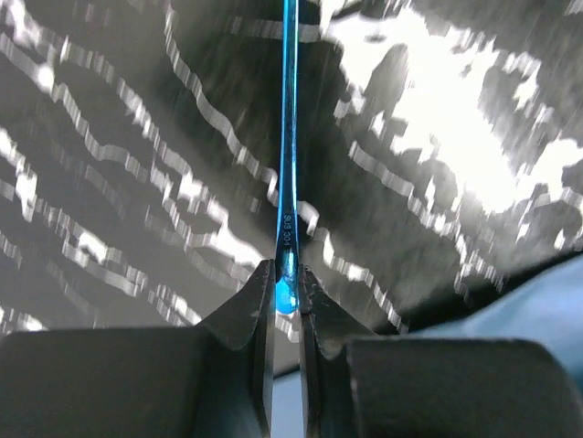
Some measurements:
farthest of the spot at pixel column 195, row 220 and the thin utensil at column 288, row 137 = spot at pixel column 195, row 220
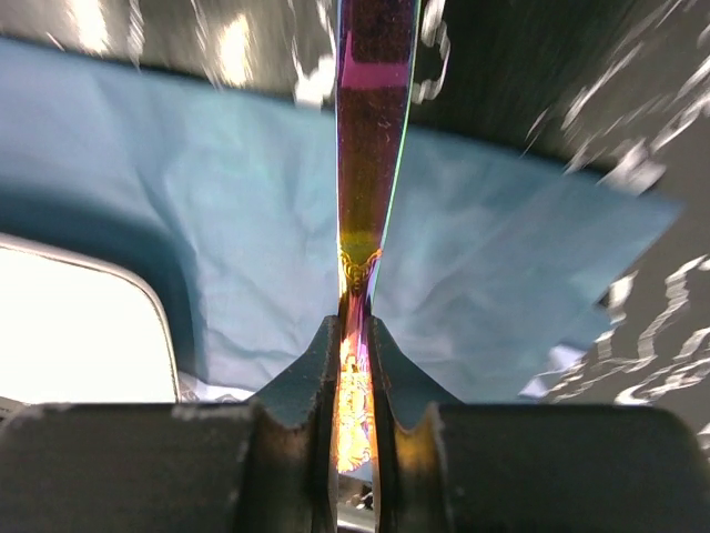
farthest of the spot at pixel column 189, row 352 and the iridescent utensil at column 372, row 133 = spot at pixel column 189, row 352
